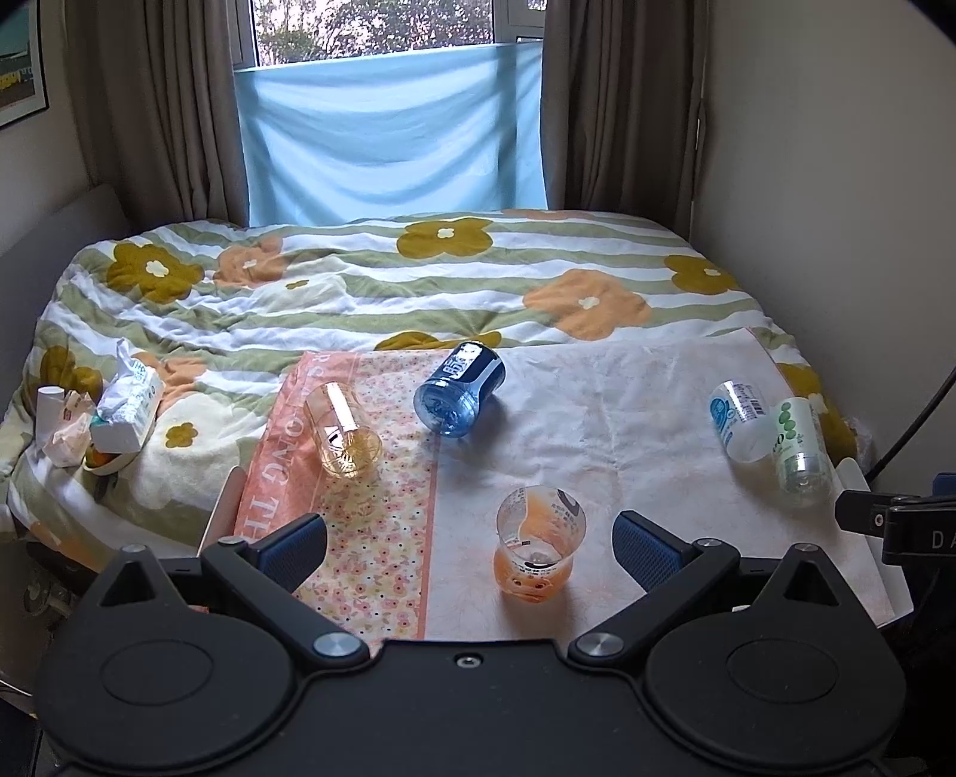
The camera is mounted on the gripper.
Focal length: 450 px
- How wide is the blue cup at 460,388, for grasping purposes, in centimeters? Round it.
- 6cm.
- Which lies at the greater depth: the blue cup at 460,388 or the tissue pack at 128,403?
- The tissue pack.
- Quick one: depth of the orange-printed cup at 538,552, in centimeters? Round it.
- 27cm.
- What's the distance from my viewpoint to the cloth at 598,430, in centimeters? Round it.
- 44cm.
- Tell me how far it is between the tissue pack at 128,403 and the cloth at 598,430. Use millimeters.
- 746mm.
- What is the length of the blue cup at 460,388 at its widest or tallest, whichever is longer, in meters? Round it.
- 0.10m.
